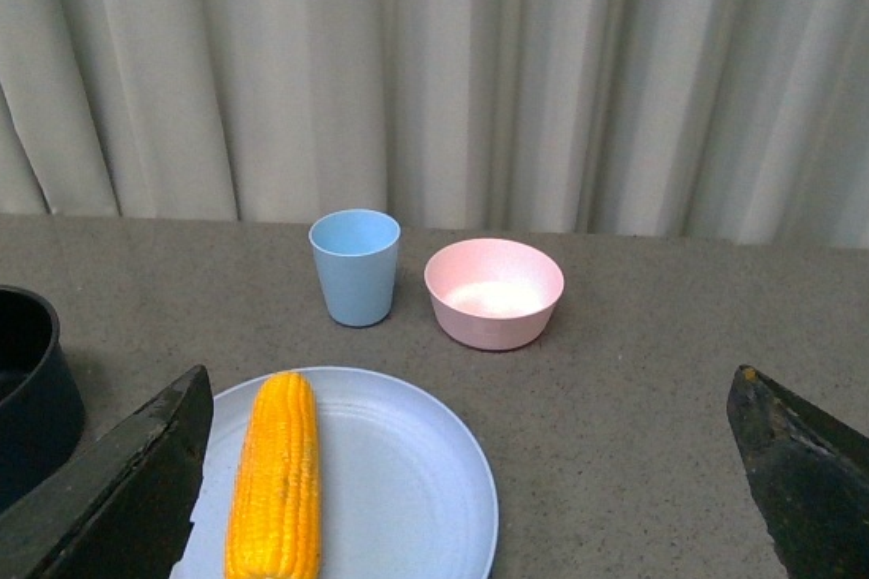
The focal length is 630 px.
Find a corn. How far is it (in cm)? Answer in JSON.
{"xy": [273, 537], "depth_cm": 33.2}
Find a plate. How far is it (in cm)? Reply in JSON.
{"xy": [410, 518], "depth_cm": 39.0}
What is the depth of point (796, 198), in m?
0.69
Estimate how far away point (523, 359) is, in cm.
52.4
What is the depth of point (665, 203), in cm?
69.5
